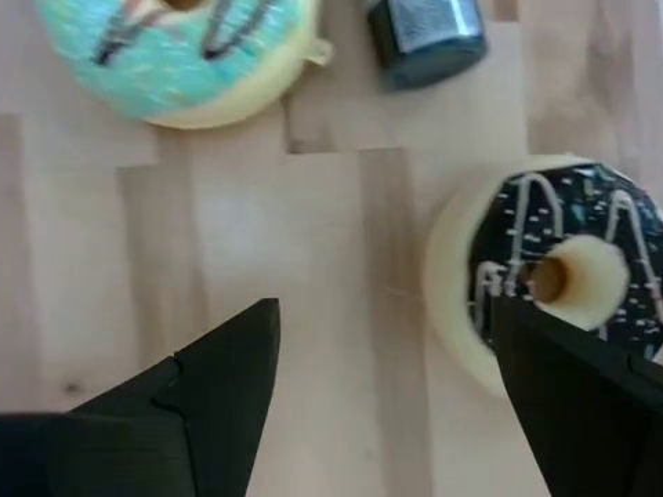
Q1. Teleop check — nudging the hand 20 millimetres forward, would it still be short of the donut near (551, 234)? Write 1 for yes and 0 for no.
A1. 1

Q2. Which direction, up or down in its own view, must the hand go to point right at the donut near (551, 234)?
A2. up

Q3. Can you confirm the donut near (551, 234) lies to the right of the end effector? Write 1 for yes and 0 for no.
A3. 1

